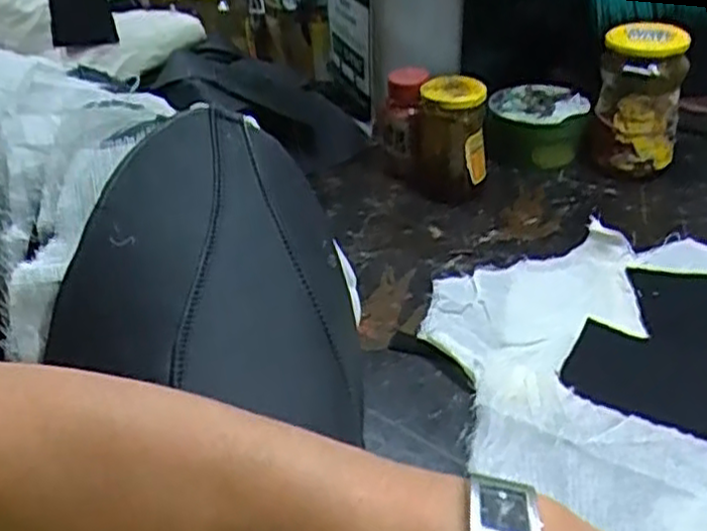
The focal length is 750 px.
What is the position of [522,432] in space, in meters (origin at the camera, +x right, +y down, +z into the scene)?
(0.098, 0.097, 0.437)

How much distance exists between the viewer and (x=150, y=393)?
249 millimetres

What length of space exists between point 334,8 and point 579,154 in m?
0.277

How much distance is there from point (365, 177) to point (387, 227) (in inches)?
2.41

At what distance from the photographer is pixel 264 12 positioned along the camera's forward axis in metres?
0.854

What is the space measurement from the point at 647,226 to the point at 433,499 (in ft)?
1.555

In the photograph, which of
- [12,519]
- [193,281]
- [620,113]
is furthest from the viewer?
[620,113]

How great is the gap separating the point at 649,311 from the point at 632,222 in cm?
12.8

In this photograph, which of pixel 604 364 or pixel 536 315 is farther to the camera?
pixel 536 315

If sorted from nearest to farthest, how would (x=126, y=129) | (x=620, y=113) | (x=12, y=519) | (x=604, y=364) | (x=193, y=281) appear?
(x=12, y=519), (x=193, y=281), (x=126, y=129), (x=604, y=364), (x=620, y=113)

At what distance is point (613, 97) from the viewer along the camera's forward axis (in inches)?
26.57

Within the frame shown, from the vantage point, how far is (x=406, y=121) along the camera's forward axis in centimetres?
68.3

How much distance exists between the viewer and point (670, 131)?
676 mm

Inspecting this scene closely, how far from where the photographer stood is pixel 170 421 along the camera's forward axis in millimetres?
234

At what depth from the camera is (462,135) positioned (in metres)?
0.645

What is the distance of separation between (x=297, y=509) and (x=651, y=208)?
53.2 cm

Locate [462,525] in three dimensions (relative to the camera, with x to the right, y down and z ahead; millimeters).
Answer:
(32, 76, 221)

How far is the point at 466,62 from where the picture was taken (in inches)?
29.66

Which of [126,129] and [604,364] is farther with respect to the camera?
[604,364]

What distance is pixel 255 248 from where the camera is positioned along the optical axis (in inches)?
14.15

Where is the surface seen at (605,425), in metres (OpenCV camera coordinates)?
(0.146, 0.093, 0.438)

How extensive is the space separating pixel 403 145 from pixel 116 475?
50.2cm

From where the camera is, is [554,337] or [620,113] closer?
[554,337]
